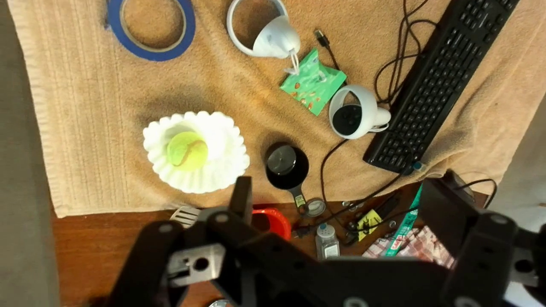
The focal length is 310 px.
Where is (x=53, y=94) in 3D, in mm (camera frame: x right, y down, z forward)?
(-312, -84, 440)

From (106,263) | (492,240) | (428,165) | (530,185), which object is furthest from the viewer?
(530,185)

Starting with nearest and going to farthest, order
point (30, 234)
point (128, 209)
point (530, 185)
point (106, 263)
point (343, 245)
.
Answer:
point (128, 209)
point (106, 263)
point (343, 245)
point (30, 234)
point (530, 185)

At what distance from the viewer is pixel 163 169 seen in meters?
0.496

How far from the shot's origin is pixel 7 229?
49.06 inches

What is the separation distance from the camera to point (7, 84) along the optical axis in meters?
1.043

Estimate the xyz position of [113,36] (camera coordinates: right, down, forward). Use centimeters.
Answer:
(-22.3, -16.3, 43.1)

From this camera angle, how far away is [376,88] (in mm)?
588

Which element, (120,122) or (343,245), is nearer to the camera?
(120,122)

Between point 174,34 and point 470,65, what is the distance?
1.806 feet

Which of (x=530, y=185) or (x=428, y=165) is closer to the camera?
(x=428, y=165)

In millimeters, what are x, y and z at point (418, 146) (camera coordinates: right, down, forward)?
(304, -16, 667)

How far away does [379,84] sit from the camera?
1.928ft

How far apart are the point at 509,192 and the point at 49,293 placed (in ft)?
9.466

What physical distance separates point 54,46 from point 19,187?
1.067 m

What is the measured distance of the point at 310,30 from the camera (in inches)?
19.91

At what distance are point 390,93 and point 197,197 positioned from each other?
0.417 meters

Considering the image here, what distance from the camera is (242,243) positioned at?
0.094 meters

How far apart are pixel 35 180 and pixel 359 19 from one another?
129.8 cm

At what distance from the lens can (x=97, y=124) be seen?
0.474 metres

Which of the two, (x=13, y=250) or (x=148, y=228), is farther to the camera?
(x=13, y=250)

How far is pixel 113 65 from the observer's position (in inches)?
17.59

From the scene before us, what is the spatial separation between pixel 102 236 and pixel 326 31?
52.6 cm
